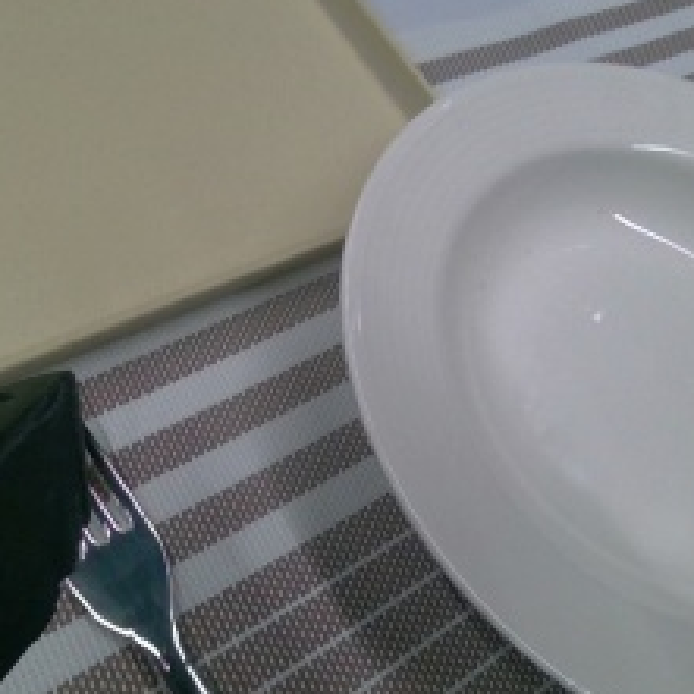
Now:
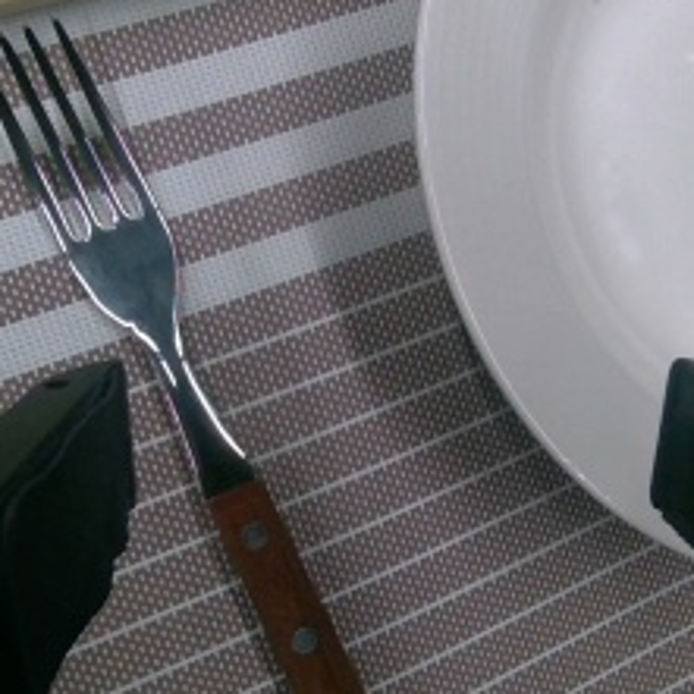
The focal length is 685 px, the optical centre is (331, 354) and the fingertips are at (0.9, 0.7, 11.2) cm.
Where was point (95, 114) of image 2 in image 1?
[84, 446]
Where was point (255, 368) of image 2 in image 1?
[255, 654]
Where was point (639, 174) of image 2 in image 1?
[561, 408]
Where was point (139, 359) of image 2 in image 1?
[141, 665]
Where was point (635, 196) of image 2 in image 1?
[564, 427]
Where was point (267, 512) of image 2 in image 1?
out of view
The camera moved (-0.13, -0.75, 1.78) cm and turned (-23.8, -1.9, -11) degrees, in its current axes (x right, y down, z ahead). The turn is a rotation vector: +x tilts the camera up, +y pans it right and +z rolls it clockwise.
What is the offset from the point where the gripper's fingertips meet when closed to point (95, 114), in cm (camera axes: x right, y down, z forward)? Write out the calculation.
Match in image 1: (84, 446)
Lens distortion: small
Corrected for the turn = (84, 446) rotated by (23.8, 1.9, 11) degrees = (114, 108)
Disparity in x = 114 - 95 = 19 px
Pixels from centre = 114 - 331 = -217 px
Depth = (focal length × move right - pixels from centre × move ahead) / disparity = (685 × (-0.13) - (-217) × 1.78) / 19 = (-89.05 - (-386.26)) / 19 = 297.21 / 19 = 15.6 cm
Right of the camera = (x - centre x) × depth / focal length = (95 - 331) × 15.6 / 685 = -5.4 cm
Down from the camera = (y - centre y) × depth / focal length = (114 - 354) × 15.6 / 685 = -5.5 cm
Offset = (right, down, depth) - fingertips = (-5.4, -5.5, 15.6) - (0.9, 0.7, 11.2) = (-6.3, -6.2, 4.4) cm
Between the fingers? no
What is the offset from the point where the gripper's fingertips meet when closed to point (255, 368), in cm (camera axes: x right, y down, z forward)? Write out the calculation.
Match in image 1: (255, 654)
Lens distortion: small
Corrected for the turn = (255, 654) rotated by (23.8, 1.9, 11) degrees = (258, 338)
Disparity in y = 338 - 368 = -30 px
Pixels from centre = 338 - 354 = -16 px
Depth = (focal length × move down - pixels from centre × move ahead) / disparity = (685 × (-0.75) - (-16) × 1.78) / (-30) = (-513.75 - (-28.48)) / (-30) = -485.27 / (-30) = 16.2 cm
Right of the camera = (x - centre x) × depth / focal length = (255 - 331) × 16.2 / 685 = -1.8 cm
Down from the camera = (y - centre y) × depth / focal length = (368 - 354) × 16.2 / 685 = 0.3 cm
Offset = (right, down, depth) - fingertips = (-1.8, 0.3, 16.2) - (0.9, 0.7, 11.2) = (-2.7, -0.4, 5.0) cm
Between the fingers? no
